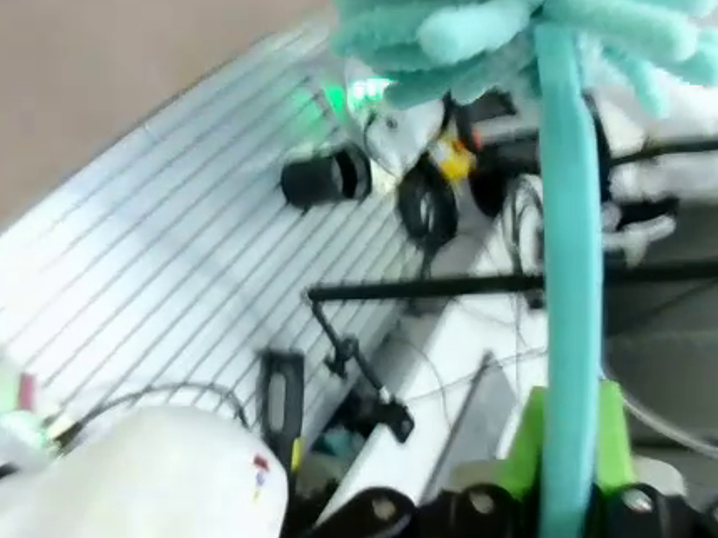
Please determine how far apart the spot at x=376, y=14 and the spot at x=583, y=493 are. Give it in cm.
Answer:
Approx. 10.9 centimeters.
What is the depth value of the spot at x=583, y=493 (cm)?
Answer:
Approx. 10.5 centimeters.
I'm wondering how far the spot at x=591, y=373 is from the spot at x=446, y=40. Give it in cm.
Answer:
Approx. 6.8 centimeters.
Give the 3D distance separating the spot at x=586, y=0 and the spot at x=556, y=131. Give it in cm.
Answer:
Approx. 2.9 centimeters.
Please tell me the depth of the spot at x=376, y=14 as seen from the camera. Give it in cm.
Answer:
Approx. 12.7 centimeters.
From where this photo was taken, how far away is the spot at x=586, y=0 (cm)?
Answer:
Approx. 10.9 centimeters.
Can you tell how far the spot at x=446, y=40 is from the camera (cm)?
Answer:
Approx. 10.7 centimeters.
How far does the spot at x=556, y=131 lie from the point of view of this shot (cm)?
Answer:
Approx. 10.9 centimeters.
